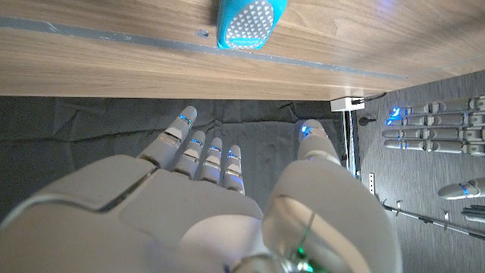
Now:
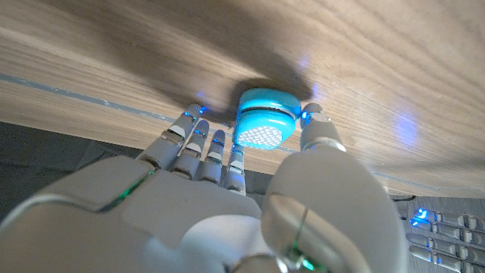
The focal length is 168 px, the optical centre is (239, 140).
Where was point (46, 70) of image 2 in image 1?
out of view
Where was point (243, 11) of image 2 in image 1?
out of view
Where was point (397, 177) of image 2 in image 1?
[373, 71]
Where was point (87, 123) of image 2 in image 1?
[40, 70]
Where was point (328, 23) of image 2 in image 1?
out of view
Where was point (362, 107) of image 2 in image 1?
out of view
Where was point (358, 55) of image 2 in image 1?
out of view
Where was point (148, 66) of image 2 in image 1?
out of view
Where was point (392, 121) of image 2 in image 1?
out of view
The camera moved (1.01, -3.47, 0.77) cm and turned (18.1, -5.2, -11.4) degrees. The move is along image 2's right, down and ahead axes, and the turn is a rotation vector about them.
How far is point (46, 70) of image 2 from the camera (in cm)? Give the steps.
Match in image 1: out of view, so can't triangulate
Depth ≈ 15.2 cm
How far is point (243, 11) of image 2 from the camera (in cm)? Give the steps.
Match in image 1: out of view, so can't triangulate
Depth ≈ 8.4 cm
